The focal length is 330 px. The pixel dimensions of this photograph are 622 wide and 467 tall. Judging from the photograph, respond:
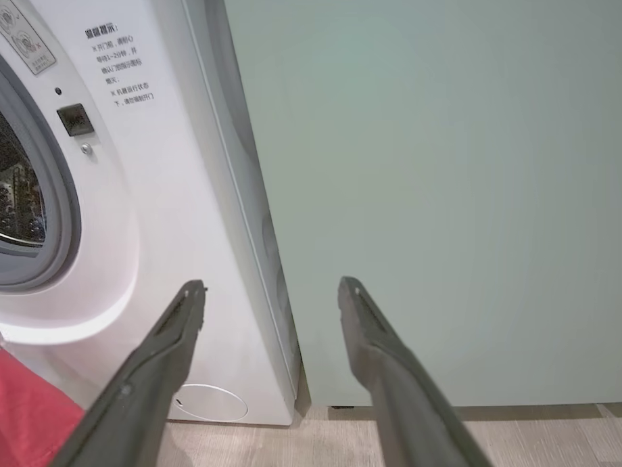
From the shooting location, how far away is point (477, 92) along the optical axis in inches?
8.50

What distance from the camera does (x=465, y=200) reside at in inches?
10.24

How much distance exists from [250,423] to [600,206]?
504 millimetres

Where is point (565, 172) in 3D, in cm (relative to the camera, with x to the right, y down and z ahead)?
(17.6, -4.2, 24.7)

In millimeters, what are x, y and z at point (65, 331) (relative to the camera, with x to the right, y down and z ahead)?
(-315, 127, 384)

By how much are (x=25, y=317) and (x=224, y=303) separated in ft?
0.984

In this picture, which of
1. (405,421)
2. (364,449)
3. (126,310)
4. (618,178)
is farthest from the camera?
(364,449)

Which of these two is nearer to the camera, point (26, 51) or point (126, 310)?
point (26, 51)

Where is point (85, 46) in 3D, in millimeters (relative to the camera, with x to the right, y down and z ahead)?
(-140, -118, 187)

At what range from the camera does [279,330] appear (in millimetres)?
377

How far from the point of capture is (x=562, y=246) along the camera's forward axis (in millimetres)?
284

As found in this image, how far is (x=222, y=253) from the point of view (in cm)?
28.5

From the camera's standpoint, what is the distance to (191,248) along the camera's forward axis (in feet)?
0.926

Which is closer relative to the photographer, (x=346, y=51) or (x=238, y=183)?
(x=346, y=51)

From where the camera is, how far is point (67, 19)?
0.585 ft

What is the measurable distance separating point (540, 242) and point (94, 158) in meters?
0.368

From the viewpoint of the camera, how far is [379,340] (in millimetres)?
83

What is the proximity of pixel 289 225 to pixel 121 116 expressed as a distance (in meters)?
0.148

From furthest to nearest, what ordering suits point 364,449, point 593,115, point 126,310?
1. point 364,449
2. point 126,310
3. point 593,115

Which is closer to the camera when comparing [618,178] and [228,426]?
[618,178]

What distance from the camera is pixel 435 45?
20.0 centimetres

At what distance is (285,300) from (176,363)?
279 mm

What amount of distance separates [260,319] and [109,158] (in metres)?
0.211
